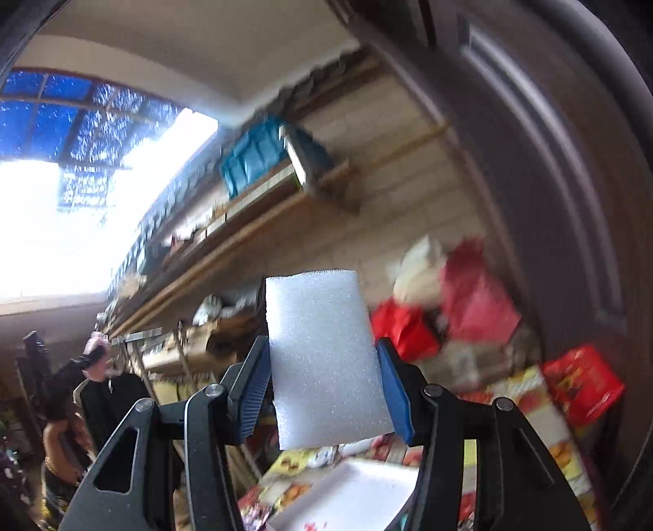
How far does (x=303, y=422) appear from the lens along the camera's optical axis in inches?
3.61

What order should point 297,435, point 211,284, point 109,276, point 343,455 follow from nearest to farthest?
1. point 297,435
2. point 343,455
3. point 211,284
4. point 109,276

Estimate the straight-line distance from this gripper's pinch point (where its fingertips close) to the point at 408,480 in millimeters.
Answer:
546

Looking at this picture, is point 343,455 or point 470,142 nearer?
point 343,455

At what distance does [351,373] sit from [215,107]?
2.11 meters

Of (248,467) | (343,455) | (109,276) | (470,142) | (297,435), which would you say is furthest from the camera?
(109,276)

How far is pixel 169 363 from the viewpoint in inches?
42.77

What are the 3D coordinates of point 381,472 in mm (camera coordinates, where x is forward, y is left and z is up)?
(482, -145, -498)

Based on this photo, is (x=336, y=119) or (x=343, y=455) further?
(x=336, y=119)

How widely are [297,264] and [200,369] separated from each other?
79.3cm

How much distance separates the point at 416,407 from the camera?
0.225ft

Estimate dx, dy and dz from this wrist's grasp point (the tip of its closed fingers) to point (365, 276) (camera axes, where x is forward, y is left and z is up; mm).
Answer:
(1144, -207, 34)

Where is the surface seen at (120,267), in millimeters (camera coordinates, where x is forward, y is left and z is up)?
(2291, 2453, 101)

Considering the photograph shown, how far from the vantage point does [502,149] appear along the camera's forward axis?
2.050 ft

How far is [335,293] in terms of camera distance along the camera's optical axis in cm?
12.5

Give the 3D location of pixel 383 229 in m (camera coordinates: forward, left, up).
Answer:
(1.217, -0.297, 0.231)

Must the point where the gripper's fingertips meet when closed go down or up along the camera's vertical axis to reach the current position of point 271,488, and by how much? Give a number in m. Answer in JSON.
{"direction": "down", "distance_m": 0.606}

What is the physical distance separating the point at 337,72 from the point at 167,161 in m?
2.01

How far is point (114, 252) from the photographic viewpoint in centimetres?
272.6

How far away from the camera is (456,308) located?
2.535 ft

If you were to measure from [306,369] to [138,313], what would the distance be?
2037 millimetres

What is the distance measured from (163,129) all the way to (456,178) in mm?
3056

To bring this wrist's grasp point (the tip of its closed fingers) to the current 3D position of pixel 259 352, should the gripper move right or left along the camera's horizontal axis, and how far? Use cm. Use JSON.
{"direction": "left", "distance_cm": 2.8}

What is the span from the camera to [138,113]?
70.47 inches

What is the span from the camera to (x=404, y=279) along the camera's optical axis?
3.091 ft

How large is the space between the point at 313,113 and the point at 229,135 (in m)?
0.69
